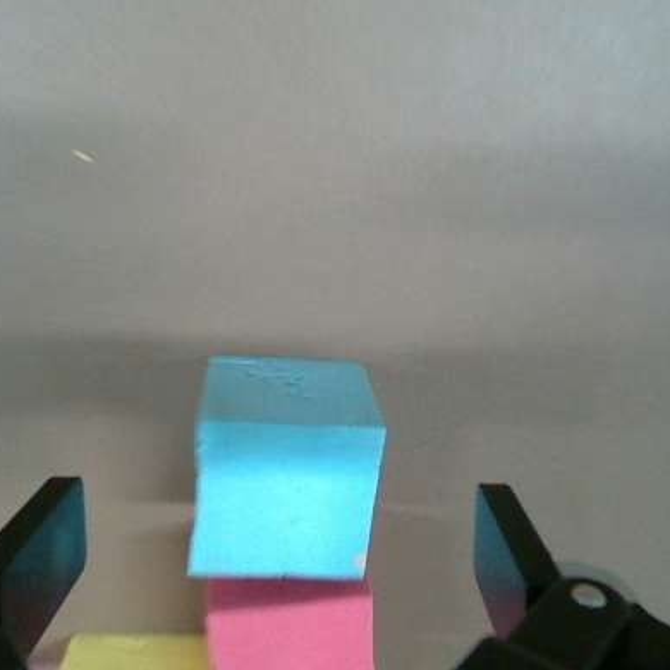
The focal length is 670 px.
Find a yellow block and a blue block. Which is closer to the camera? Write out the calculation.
Yellow block: at (148, 646), depth ≈ 28.9 cm
Blue block: at (289, 432), depth ≈ 20.9 cm
Comparison: 20.9 < 28.9
Closer to the camera: blue block
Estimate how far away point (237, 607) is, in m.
0.233
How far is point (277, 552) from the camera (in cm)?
22.0
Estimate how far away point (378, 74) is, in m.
0.240
